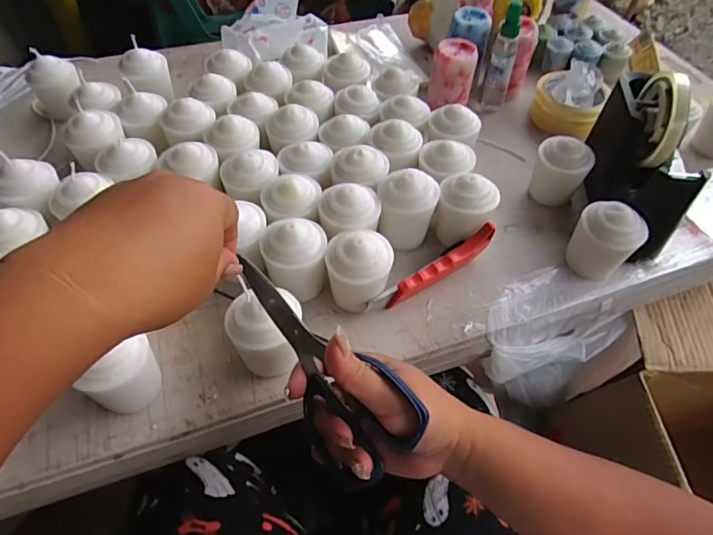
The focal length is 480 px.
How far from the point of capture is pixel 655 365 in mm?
532

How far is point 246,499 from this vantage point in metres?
0.51

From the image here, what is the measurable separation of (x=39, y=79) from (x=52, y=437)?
42.9 cm

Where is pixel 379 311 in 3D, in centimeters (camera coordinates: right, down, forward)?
(2.1, 4.1, 44.0)

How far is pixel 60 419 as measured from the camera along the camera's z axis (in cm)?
37.2

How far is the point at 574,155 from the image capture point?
1.603ft

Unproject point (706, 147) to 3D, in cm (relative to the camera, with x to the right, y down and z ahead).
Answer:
(42.4, -14.6, 57.7)

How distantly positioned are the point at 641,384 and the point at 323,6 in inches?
53.34

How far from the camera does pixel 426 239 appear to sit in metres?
0.49

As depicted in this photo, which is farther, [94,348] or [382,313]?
[382,313]

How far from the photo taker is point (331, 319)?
43.5 centimetres

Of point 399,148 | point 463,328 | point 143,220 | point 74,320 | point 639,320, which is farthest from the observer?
point 639,320

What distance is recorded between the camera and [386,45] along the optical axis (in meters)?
0.71

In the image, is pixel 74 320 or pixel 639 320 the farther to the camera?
pixel 639 320

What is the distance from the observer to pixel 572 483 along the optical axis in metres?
0.29

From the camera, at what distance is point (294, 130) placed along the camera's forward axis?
20.11 inches

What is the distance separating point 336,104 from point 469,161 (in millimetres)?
175

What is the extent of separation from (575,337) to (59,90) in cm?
66.5

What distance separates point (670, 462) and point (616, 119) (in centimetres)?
34.8

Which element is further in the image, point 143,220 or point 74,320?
point 143,220

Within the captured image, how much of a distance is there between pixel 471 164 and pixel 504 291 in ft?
0.44

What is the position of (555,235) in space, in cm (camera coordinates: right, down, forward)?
(21.0, -3.4, 50.1)

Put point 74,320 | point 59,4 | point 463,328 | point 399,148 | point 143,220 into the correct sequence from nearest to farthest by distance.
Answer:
point 74,320, point 143,220, point 463,328, point 399,148, point 59,4
